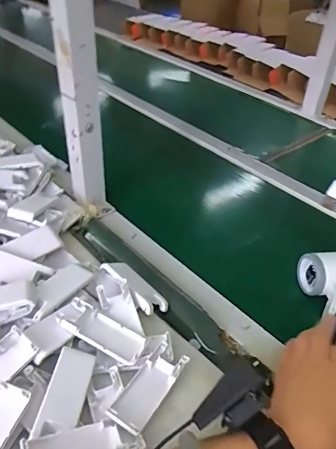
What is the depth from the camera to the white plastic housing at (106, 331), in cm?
44.5
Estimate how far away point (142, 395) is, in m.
0.395
